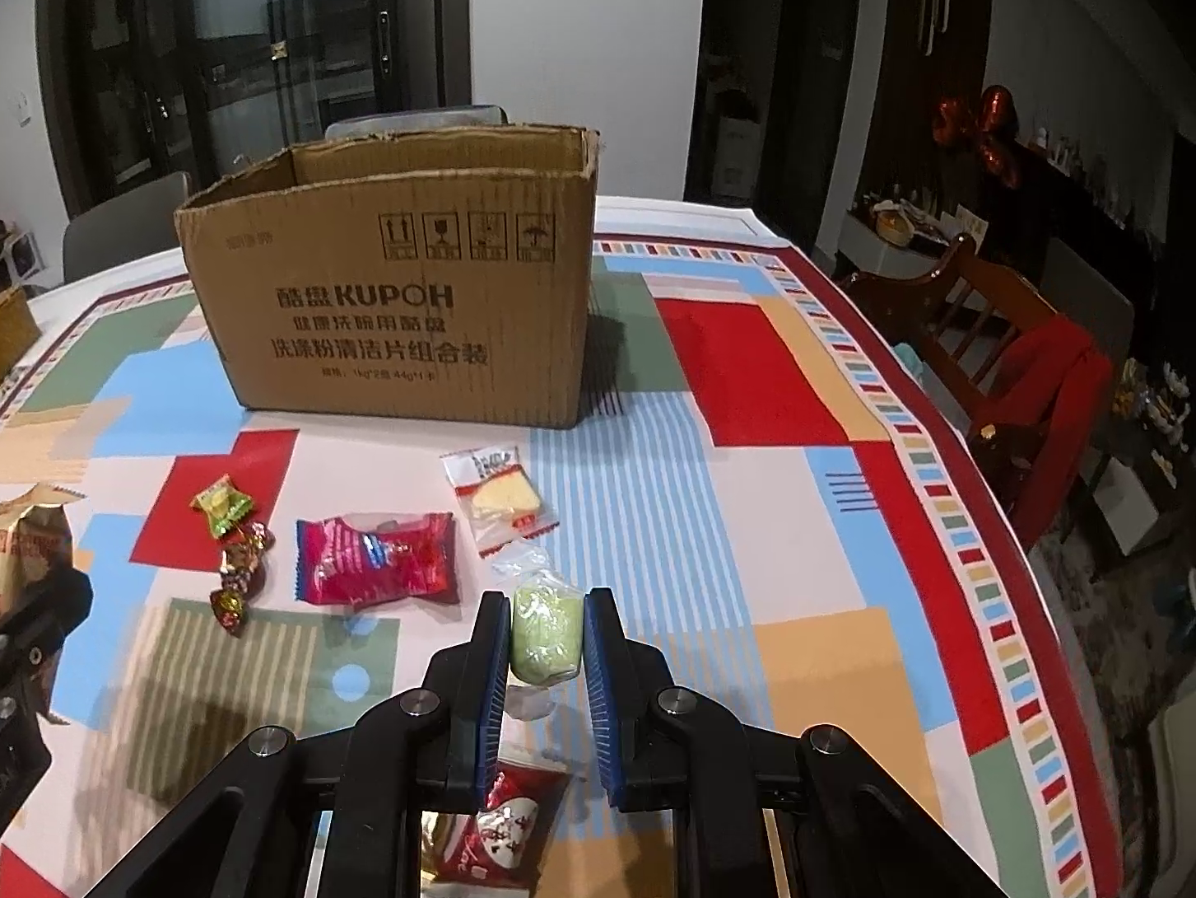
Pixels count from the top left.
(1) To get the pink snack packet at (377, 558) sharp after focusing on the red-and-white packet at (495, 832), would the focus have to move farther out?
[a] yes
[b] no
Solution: a
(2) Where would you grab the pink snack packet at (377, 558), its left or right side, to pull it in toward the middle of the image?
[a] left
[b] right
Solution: b
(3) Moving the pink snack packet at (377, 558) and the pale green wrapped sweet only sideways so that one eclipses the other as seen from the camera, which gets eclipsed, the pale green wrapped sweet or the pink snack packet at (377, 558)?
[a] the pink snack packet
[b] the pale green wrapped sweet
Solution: a
